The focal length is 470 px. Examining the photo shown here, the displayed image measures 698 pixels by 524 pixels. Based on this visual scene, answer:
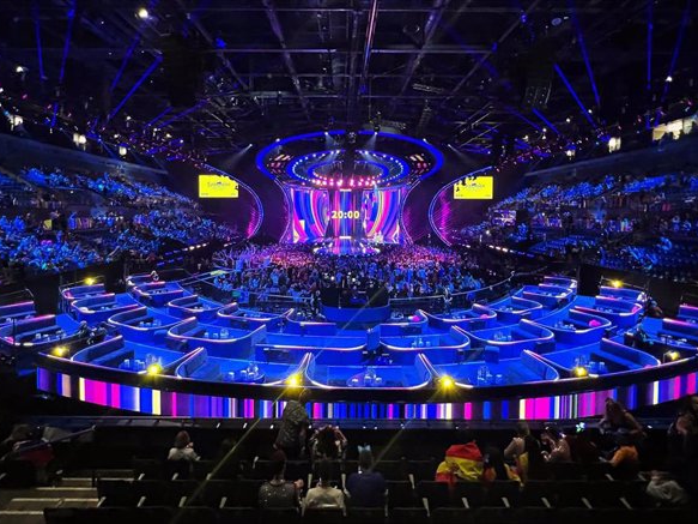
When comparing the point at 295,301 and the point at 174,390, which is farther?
the point at 295,301

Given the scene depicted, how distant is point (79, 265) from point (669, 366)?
1650 cm

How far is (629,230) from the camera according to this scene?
20.0 meters

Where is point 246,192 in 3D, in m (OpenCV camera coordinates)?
(-7.26, -4.90, 33.50)

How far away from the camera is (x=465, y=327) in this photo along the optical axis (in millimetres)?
12700

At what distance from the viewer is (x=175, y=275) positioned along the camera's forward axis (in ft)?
62.0

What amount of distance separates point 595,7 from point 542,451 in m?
10.7

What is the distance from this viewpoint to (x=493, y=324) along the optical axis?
1323 centimetres

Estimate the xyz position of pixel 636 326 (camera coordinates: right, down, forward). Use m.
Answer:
(7.35, 1.65, 11.98)

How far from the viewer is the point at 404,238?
33284 mm

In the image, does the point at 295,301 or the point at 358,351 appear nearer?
the point at 358,351

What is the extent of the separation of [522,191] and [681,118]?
14.3 m

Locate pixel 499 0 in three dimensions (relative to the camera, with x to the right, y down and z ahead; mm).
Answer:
(3643, -6301, 11363)

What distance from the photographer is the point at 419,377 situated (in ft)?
32.0

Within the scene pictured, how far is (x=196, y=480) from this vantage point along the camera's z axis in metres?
4.07

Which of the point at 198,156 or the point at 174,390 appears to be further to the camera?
the point at 198,156

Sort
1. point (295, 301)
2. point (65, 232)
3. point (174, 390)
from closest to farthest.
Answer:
1. point (174, 390)
2. point (295, 301)
3. point (65, 232)

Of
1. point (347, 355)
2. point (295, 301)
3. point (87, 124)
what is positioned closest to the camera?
point (347, 355)

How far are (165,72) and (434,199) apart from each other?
77.6 ft

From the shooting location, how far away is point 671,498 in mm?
3679

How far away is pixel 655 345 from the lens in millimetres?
10095

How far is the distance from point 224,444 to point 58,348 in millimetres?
6767

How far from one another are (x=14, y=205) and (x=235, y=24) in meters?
12.9
